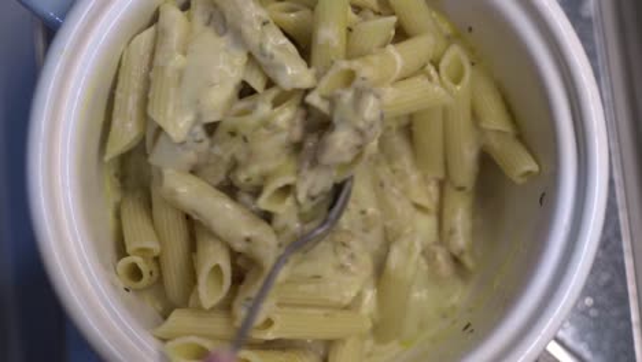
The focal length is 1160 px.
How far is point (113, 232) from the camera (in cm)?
39.3
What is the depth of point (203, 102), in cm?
37.1
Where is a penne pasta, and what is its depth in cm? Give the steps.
Position in the image: (460, 119)
Edge pixels: (454, 45), (464, 188)
Size in the image = √((464 - 454)² + (188 - 45)²) = 143 px
Physical size ≈ 5.0 cm
Depth = focal length × physical size / size in the image = 1160 × 5.0 / 143 = 40.6 cm
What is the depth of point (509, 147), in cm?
40.4
